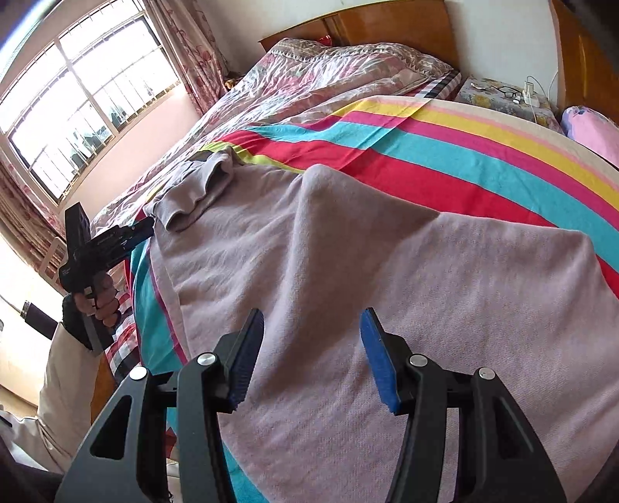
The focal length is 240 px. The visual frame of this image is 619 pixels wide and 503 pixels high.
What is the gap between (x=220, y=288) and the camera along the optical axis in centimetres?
21.8

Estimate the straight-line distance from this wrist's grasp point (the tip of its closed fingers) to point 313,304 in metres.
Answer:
0.040

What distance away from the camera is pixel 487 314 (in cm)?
12.2

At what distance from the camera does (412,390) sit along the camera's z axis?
0.209 feet

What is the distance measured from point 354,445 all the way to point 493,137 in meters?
0.362

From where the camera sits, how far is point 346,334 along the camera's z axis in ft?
0.525

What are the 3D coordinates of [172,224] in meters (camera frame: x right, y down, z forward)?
(-0.207, -0.046, 0.310)

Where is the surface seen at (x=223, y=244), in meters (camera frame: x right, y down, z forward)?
(-0.098, -0.013, 0.253)

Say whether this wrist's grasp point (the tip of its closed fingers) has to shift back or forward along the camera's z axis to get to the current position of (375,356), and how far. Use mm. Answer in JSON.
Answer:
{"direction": "back", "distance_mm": 41}

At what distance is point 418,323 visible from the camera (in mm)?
140

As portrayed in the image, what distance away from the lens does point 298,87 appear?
43.96 inches

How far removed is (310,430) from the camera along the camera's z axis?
0.134 metres

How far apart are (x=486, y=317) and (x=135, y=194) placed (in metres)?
1.462

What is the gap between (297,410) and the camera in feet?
0.479

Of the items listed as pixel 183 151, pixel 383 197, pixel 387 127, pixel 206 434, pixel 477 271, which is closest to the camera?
pixel 206 434

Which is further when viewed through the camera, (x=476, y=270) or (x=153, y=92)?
(x=153, y=92)

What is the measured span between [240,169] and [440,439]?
370 millimetres

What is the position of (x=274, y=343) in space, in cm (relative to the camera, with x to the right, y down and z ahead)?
(-2.7, 6.3, 16.4)

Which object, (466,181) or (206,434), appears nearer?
(206,434)

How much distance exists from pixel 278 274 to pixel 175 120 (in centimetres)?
224.9

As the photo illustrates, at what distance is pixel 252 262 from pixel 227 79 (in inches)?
85.37

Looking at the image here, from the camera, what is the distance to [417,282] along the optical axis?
0.511 feet

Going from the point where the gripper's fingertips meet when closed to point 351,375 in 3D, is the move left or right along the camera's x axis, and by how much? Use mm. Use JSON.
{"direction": "right", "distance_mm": 25}

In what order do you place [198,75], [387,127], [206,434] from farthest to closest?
[198,75]
[387,127]
[206,434]

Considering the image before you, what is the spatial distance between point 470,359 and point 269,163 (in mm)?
337

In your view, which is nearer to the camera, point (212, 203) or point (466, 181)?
point (466, 181)

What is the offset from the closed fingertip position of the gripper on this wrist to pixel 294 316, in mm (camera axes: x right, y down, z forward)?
(-14, 7, 39)
